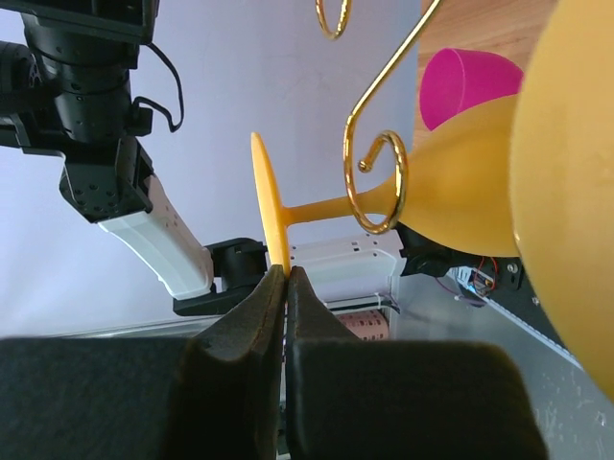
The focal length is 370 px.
Seen from the camera, the spot at (551, 343) lies at a depth of 47 cm.
The extra depth of the spot at (115, 80) over the spot at (39, 21) is 8 cm.
The picture puts the spot at (152, 96) at a depth of 70 cm.
